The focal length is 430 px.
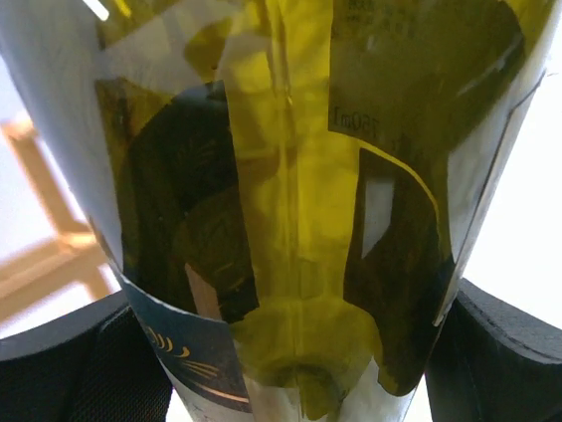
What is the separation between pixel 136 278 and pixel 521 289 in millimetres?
253

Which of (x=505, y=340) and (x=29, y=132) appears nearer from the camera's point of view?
(x=505, y=340)

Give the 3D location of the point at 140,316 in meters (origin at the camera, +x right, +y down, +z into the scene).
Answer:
(-0.027, 0.020, 0.086)

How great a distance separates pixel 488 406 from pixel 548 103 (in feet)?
0.892

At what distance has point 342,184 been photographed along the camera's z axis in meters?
0.066

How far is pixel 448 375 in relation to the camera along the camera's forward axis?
10.4cm

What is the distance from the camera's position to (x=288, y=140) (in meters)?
0.063

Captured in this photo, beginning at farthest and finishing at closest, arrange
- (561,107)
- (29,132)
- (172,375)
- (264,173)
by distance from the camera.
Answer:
1. (29,132)
2. (561,107)
3. (172,375)
4. (264,173)

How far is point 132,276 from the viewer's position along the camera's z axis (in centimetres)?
7.9

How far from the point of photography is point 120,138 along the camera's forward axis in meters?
0.065

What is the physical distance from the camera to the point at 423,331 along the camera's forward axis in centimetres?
8.8

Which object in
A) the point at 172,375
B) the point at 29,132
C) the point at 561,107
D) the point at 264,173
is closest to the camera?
the point at 264,173

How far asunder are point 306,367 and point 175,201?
4.0 cm

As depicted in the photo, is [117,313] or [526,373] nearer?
[526,373]

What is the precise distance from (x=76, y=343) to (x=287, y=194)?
4.7cm

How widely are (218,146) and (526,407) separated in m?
0.063

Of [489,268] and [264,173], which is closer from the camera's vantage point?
[264,173]

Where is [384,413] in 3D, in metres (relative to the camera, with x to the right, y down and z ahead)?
(0.024, 0.047, 0.097)

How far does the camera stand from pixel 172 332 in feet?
0.268

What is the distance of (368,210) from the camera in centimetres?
6.8

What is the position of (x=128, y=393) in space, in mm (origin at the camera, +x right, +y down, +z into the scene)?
(-33, 40, 97)

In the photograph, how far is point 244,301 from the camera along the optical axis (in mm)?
75
